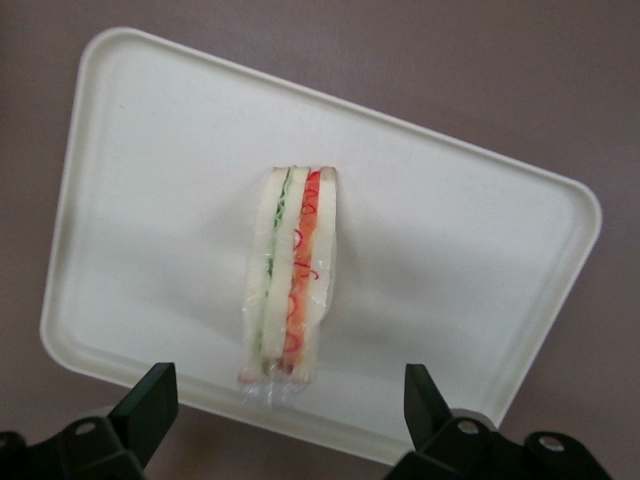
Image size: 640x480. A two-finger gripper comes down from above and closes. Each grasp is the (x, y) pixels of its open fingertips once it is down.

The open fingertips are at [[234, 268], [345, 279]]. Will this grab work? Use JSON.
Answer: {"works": true}

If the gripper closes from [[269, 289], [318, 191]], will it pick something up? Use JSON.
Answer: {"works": false, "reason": "finger_hits_object"}

